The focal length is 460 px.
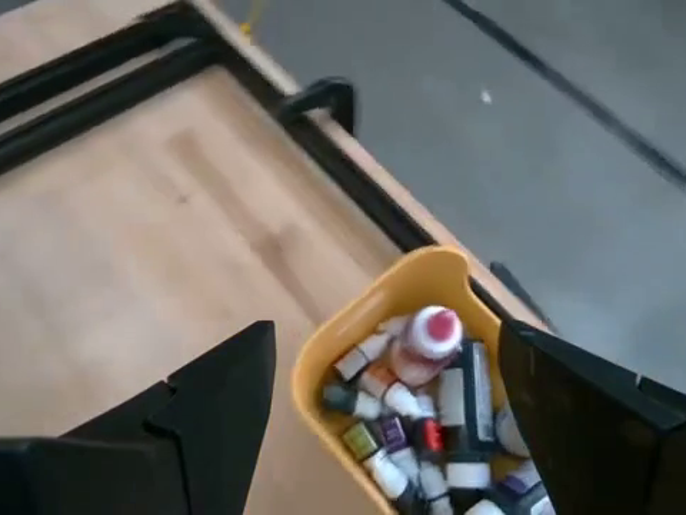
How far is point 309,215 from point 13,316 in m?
0.237

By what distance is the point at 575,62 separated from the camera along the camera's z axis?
173.4 cm

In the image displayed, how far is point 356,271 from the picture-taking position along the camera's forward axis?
376 mm

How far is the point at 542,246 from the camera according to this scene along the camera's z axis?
1.389 meters

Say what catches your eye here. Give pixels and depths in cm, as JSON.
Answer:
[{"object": "food coloring bottles", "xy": [412, 401], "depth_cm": 30.9}]

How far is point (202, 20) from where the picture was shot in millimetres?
456

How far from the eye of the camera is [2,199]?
384mm

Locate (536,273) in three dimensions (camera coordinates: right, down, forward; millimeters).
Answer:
(572, 48, 1352)

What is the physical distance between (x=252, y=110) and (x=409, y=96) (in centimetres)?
128.6

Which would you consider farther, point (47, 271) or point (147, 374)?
point (47, 271)

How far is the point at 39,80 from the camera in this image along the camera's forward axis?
41.4 cm

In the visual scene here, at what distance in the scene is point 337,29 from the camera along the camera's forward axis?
1732 millimetres

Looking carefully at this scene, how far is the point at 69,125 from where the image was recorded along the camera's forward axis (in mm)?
409

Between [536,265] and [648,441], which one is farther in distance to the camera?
[536,265]

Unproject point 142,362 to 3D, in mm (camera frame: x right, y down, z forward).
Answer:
(-146, 76, 335)

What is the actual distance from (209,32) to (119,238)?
224 mm

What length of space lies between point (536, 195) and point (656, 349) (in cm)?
56.2

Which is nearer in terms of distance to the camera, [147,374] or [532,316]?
[147,374]
